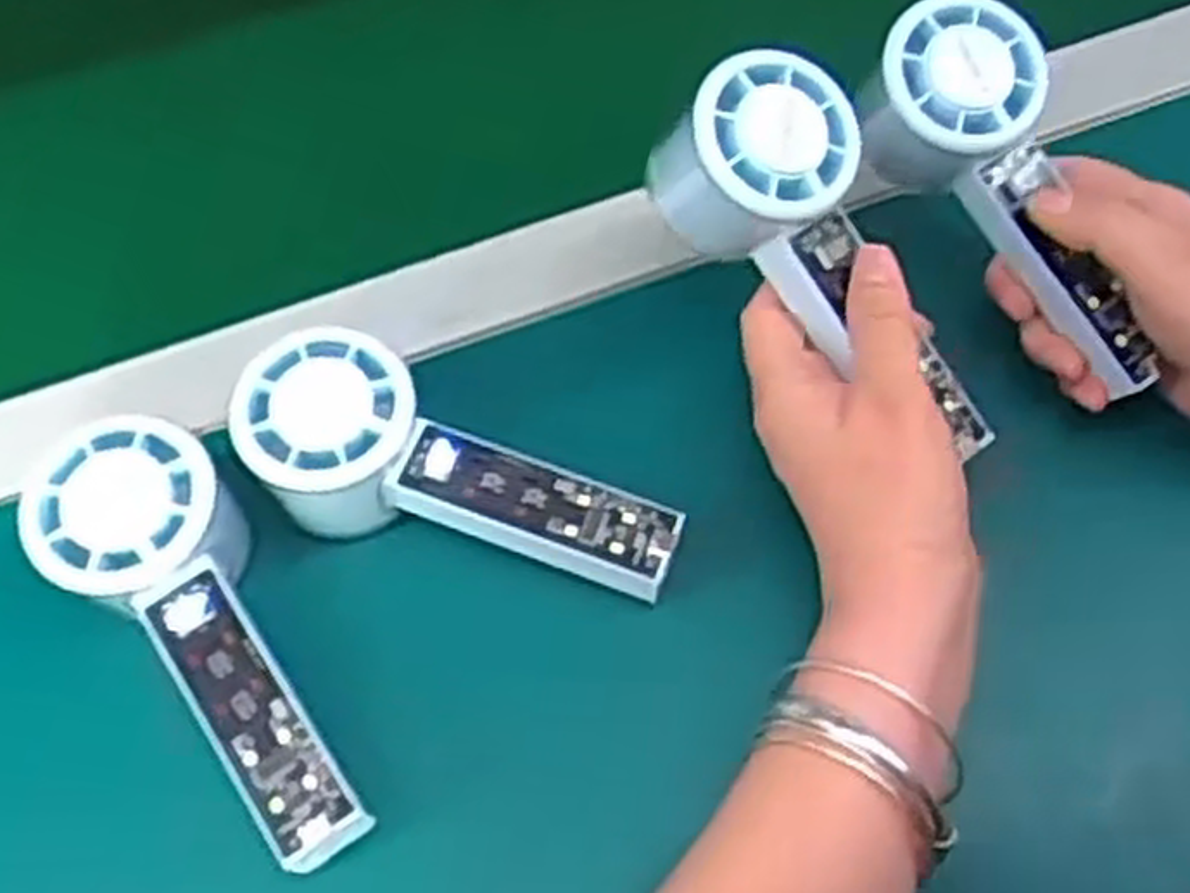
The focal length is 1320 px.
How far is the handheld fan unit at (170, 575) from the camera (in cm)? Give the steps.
Edge pixels: (61, 445), (374, 827)
Actual span ≈ 15.9 cm
Span in pixels = sqrt((374 - 61)^2 + (827 - 445)^2) = 494 px
Depth = focal length * actual span / span in pixels = 1320 * 15.9 / 494 = 42.5 cm
